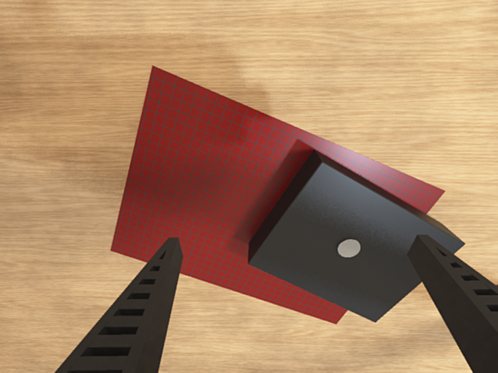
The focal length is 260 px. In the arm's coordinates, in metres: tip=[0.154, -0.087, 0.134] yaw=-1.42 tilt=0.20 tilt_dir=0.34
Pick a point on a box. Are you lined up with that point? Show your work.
Box: pixel (334, 218)
Where the gripper would land: (277, 154)
Error right in the picture: about 0.049 m
Error up in the picture: about -0.047 m
Picture right, in the arm's axes = (cos(yaw), sin(yaw)) = (cos(-1.42), sin(-1.42)) = (0.150, -0.989)
Picture up, in the arm's axes = (-sin(yaw), cos(yaw)) = (0.989, 0.150)
Move = error right * picture right + error up * picture up = 0.049 * (0.150, -0.989) + (-0.047) * (0.989, 0.150) = (-0.039, -0.056) m
Goal = tip + move = (0.154, -0.087) + (-0.039, -0.056) = (0.115, -0.143) m
Distance to move = sqrt((-0.039)^2 + (-0.056)^2) = 0.068 m
Lined up (within 0.02 m)? 0.068 >= 0.02, so no
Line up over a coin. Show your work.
Coin: pixel (348, 247)
Where the gripper would land: (277, 154)
Error right in the picture: about 0.064 m
Error up in the picture: about -0.076 m
Picture right, in the arm's axes = (cos(yaw), sin(yaw)) = (cos(-1.42), sin(-1.42)) = (0.150, -0.989)
Picture up, in the arm's axes = (-sin(yaw), cos(yaw)) = (0.989, 0.150)
Move = error right * picture right + error up * picture up = 0.064 * (0.150, -0.989) + (-0.076) * (0.989, 0.150) = (-0.066, -0.075) m
Goal = tip + move = (0.154, -0.087) + (-0.066, -0.075) = (0.088, -0.162) m
Distance to move = sqrt((-0.066)^2 + (-0.075)^2) = 0.100 m
Lined up to begin with (within 0.02 m)? 0.100 >= 0.02, so no
